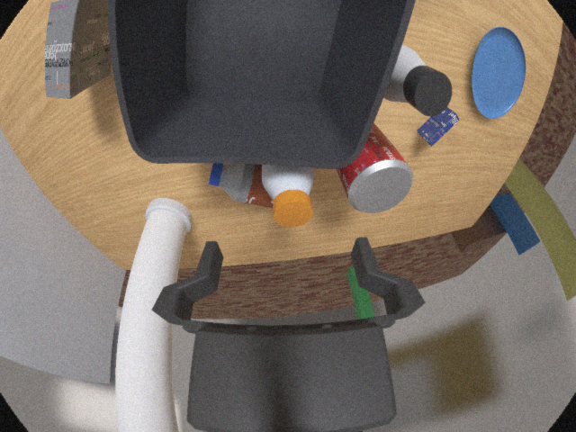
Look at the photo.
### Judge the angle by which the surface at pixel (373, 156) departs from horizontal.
90°

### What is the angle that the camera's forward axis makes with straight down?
51°

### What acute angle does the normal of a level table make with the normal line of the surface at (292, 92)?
0°

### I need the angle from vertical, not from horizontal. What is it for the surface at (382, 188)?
90°

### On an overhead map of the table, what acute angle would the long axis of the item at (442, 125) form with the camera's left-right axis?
56°

